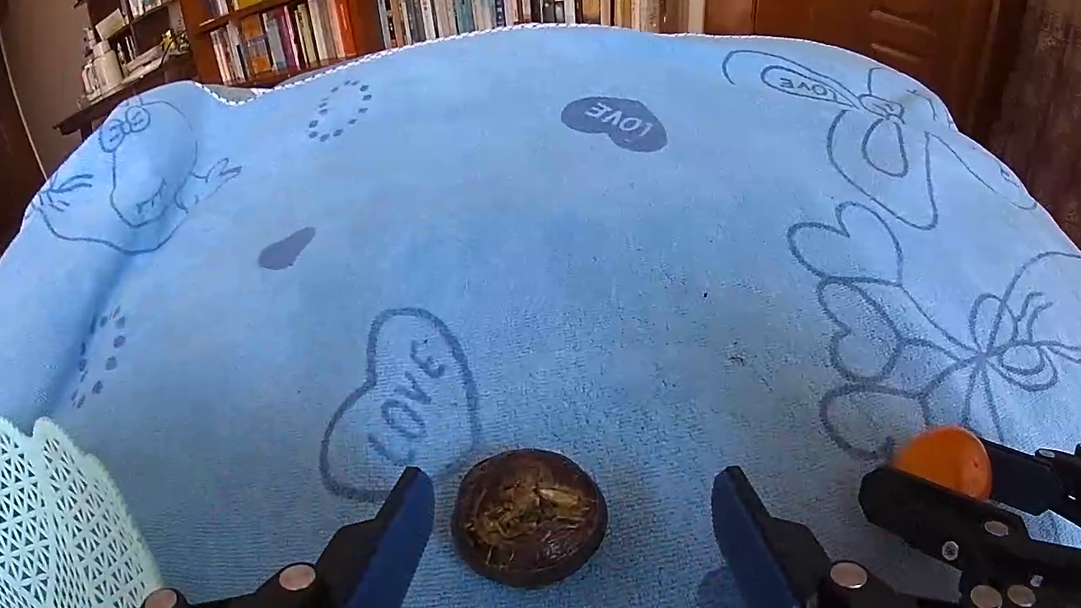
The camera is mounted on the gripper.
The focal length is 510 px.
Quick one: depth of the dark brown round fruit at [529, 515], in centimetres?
Approximately 12.3 cm.
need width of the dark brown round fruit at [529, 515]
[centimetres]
I'd say 4.1 cm.
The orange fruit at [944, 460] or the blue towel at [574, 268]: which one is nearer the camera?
The nearer one is the orange fruit.
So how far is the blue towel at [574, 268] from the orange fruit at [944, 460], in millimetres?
I'd say 160 mm.
